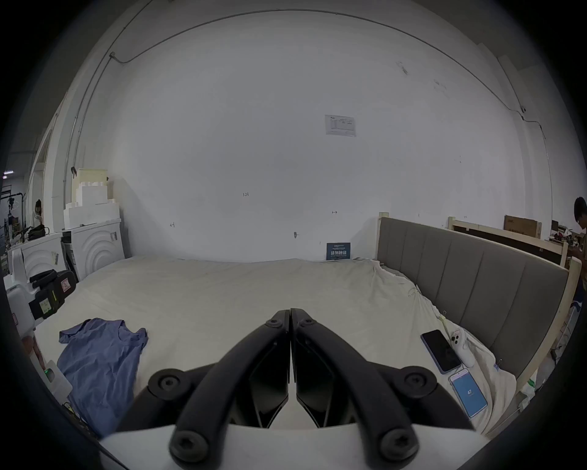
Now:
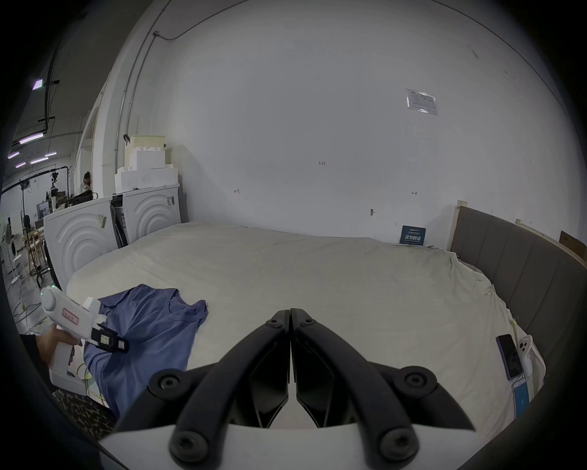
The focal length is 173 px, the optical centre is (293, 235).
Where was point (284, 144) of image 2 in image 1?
[212, 178]
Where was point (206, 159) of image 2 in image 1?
[144, 194]
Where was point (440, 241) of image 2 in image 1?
[366, 252]
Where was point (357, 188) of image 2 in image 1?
[279, 214]
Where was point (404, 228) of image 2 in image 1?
[329, 245]
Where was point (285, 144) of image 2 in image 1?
[212, 178]
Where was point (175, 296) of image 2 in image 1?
[122, 326]
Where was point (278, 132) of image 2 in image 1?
[206, 167]
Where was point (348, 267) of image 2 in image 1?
[269, 289]
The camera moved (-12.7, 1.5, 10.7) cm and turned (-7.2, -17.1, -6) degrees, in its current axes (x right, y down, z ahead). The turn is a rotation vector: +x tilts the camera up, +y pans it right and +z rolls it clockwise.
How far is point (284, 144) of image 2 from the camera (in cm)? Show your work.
Match in image 1: (212, 178)
Lens distortion: too large to triangulate
Estimated depth ≈ 106.7 cm
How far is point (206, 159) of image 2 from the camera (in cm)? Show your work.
Match in image 1: (144, 194)
Lens distortion: too large to triangulate
Estimated depth ≈ 128.1 cm
